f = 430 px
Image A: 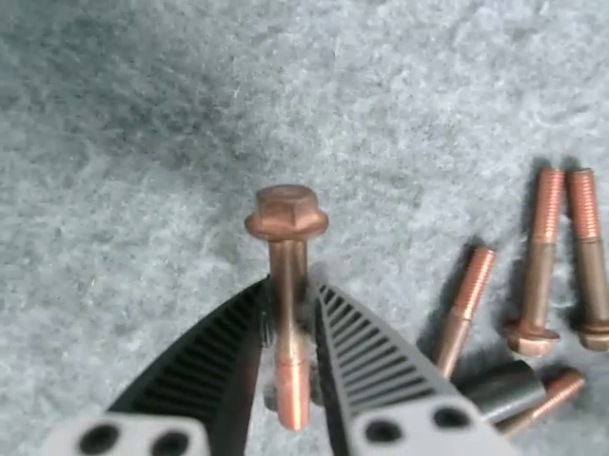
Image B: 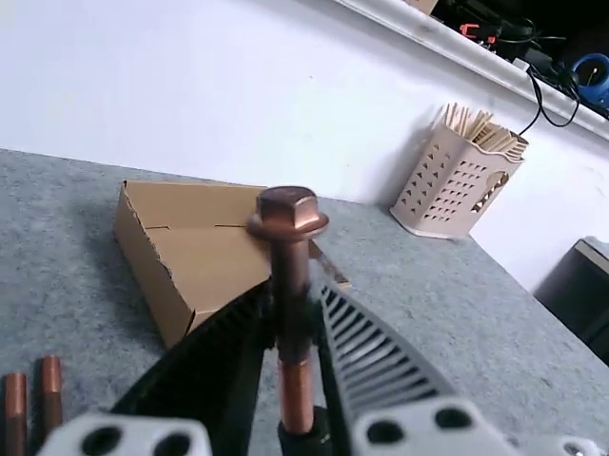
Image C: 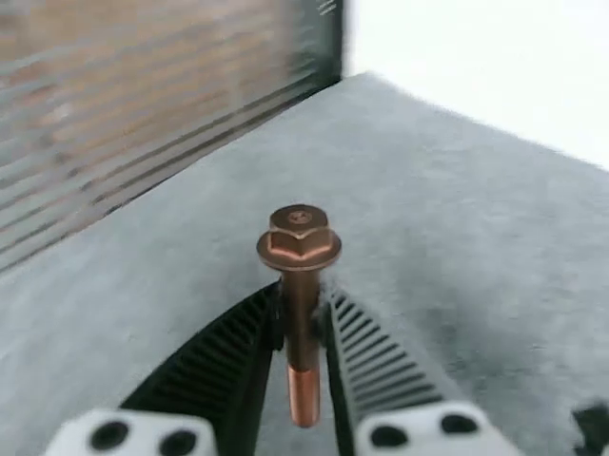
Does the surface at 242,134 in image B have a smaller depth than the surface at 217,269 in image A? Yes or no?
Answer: no
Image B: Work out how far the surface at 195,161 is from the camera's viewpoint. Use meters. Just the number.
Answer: 0.505
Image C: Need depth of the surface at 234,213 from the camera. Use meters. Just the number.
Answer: 0.452
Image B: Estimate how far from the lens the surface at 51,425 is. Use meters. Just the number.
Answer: 0.222
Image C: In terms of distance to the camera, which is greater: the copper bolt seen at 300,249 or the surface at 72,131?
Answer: surface at 72,131
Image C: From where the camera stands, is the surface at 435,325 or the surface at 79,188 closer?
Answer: surface at 435,325
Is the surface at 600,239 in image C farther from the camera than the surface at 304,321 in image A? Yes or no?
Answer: yes
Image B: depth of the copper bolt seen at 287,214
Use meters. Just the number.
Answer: 0.107
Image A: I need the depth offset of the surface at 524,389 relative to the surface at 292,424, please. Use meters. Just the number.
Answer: 0.038
